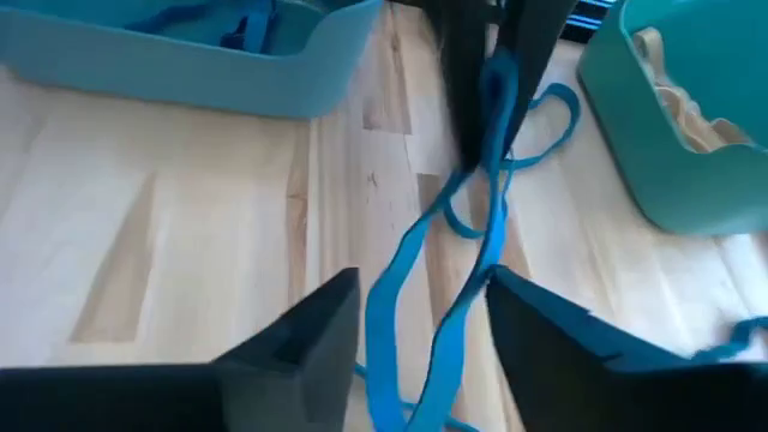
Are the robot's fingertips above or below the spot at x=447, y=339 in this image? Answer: above
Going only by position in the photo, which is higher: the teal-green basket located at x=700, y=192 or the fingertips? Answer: the teal-green basket located at x=700, y=192
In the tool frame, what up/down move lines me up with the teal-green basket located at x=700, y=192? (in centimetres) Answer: down by 3.8
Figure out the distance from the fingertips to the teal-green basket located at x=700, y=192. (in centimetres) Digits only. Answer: 32.2
